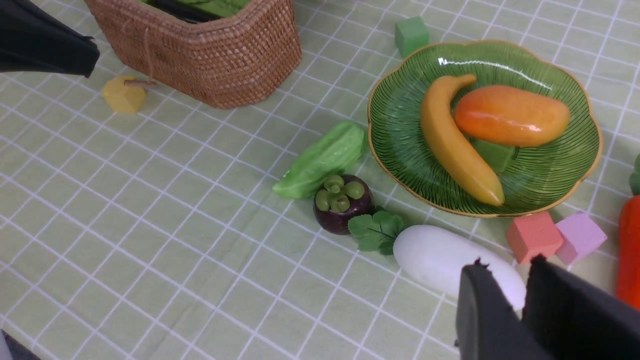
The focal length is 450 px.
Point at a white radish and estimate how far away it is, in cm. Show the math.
Pixel: (434, 251)
Endpoints: (449, 295), (472, 242)
Apparent size = √((472 - 449)² + (295 - 242)²) = 58 px
Real size ≈ 5.4 cm
Distance = focal length · real size / apparent size = 450 · 5.4 / 58 = 41.9 cm
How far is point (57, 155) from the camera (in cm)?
58.7
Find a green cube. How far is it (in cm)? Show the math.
Pixel: (412, 30)
Endpoints: (395, 43), (426, 27)
Apparent size = √((426 - 395)² + (43 - 27)²) = 35 px
Real size ≈ 4.6 cm
Distance = focal length · real size / apparent size = 450 · 4.6 / 35 = 59.1 cm
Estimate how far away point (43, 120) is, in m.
0.623
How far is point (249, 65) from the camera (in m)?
0.542
